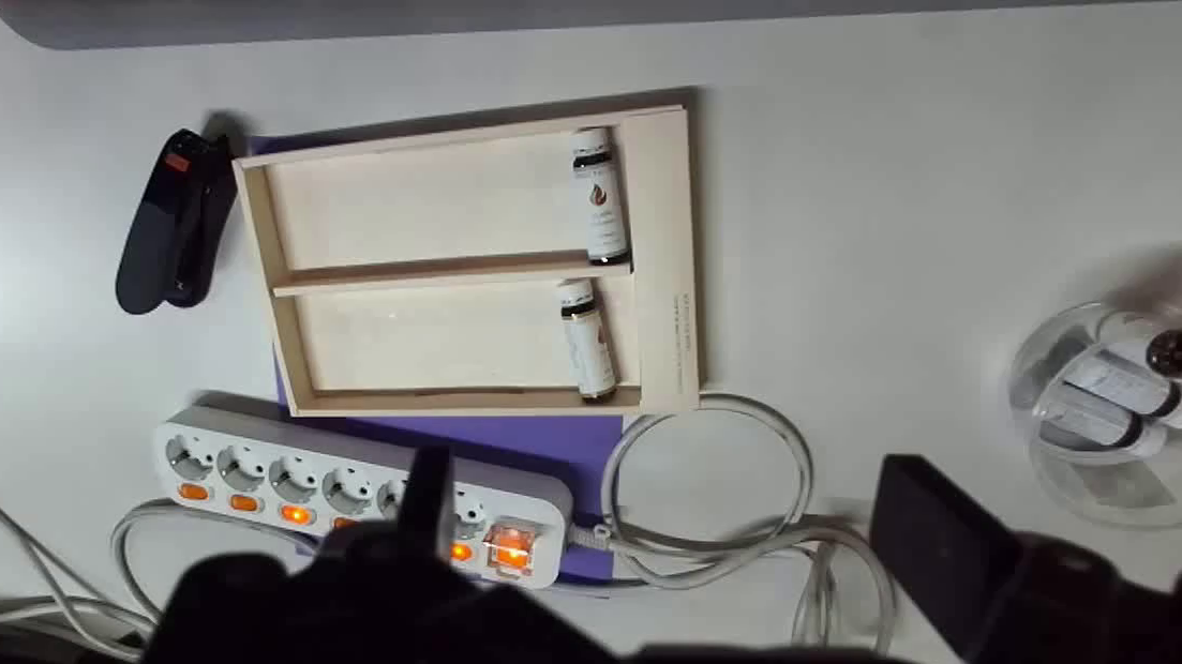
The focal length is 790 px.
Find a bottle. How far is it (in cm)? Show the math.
Position in the image: (596, 172)
Edges: (586, 128), (608, 264)
Apparent span = √((608 − 586)² + (264 − 128)²) = 138 px
True span ≈ 8.0 cm
Distance = focal length × true span ÷ apparent span = 790 × 8.0 ÷ 138 = 45.8 cm
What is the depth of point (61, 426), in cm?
65.7
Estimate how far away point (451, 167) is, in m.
0.504
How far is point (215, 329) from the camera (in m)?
0.591
